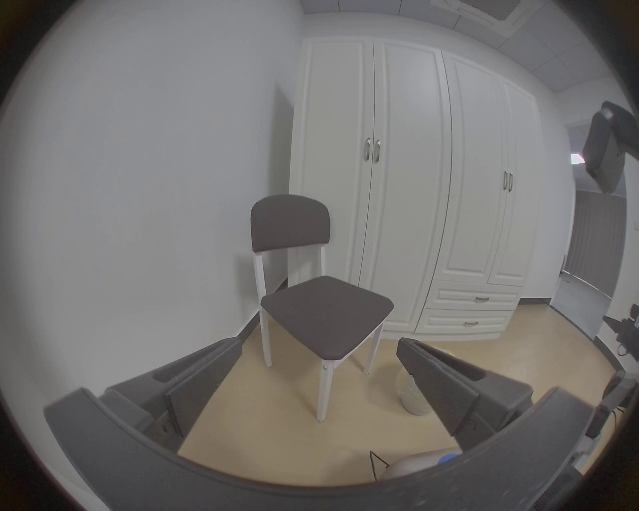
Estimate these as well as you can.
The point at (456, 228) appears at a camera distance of 0.730 m.
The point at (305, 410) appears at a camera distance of 0.559 m.
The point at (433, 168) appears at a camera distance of 0.675 m.
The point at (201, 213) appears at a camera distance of 0.550 m.
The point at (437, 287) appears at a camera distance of 0.833 m.
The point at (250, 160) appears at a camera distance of 0.786 m.
